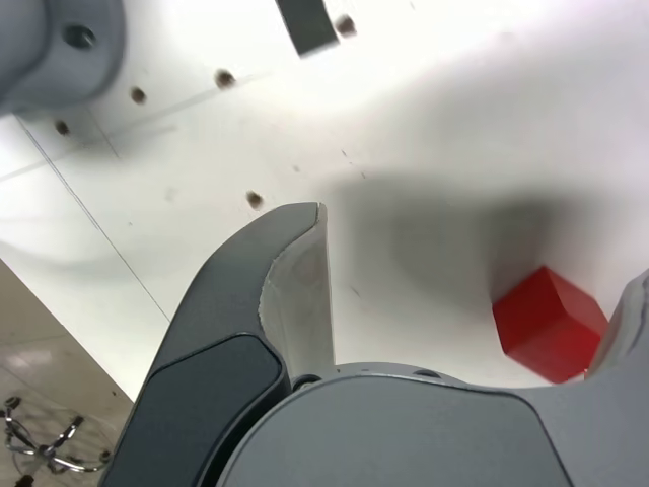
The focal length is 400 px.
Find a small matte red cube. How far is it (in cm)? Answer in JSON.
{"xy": [551, 325], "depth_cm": 19.4}
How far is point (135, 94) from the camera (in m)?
0.209
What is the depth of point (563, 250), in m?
0.213
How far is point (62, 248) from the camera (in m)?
0.285
